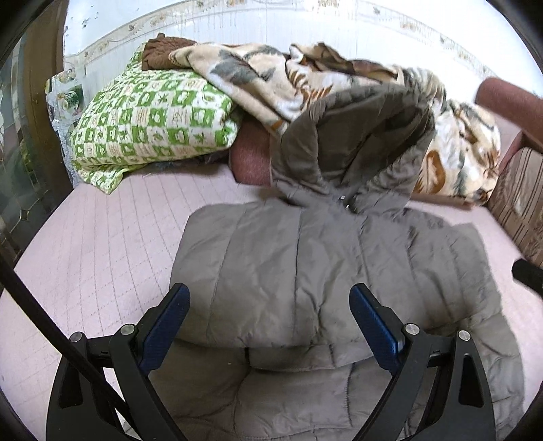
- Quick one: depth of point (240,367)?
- The range from the camera to point (240,367) is 15.0 cm.
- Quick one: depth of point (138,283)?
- The range from the camera to point (138,283) is 24.0 cm.
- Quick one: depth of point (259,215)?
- The range from the camera to point (259,215) is 24.5 cm.
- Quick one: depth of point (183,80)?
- The range from the camera to point (183,80) is 31.0 cm.
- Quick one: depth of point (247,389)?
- The range from the camera to point (247,389) is 13.5 cm.
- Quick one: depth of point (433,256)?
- The range from the camera to point (433,256) is 20.1 cm.
